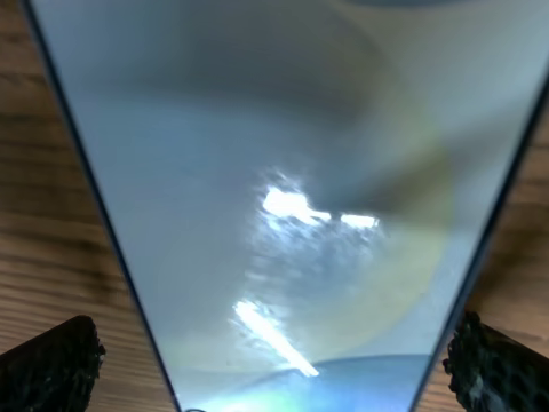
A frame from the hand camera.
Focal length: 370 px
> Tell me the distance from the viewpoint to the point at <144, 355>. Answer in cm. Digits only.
11.8
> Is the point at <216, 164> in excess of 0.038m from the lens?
Yes.
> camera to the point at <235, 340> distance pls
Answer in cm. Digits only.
9.7
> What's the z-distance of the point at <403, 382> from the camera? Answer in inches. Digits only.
4.1
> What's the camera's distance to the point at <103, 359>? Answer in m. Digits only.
0.122
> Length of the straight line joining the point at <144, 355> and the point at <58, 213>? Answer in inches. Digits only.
2.3
